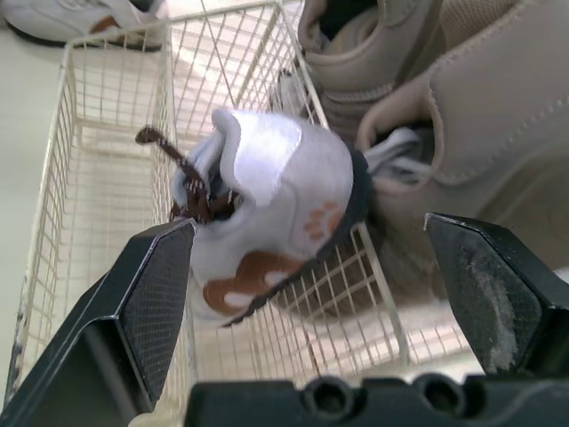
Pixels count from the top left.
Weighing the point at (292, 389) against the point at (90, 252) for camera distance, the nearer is the point at (292, 389).
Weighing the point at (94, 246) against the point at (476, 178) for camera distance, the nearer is the point at (476, 178).
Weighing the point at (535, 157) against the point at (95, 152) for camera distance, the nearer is the point at (535, 157).
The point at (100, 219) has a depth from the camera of 30cm.
